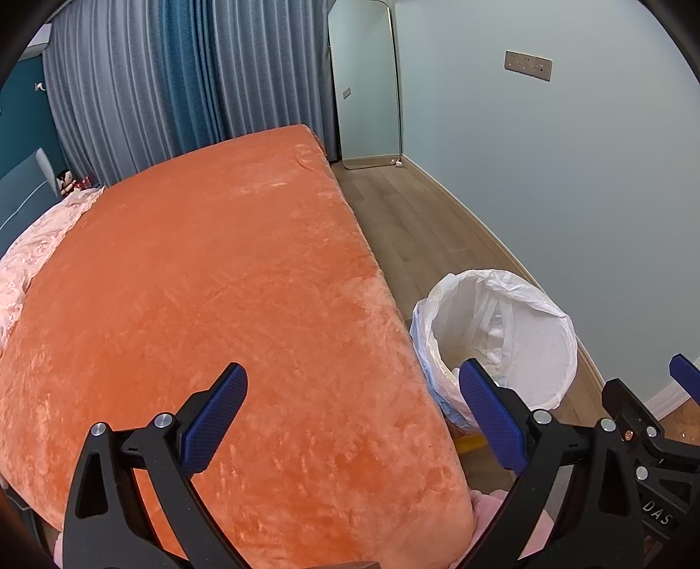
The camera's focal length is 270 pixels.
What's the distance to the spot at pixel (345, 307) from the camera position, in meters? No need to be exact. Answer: Approximately 0.41 meters
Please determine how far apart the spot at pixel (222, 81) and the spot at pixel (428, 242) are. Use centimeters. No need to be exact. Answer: Approximately 171 centimeters
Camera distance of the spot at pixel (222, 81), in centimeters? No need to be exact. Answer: Approximately 128 centimeters
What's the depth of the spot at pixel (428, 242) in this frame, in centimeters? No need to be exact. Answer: Approximately 129 centimeters
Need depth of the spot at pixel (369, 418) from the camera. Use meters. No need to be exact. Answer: Approximately 0.29 meters
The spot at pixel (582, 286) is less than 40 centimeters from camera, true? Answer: No
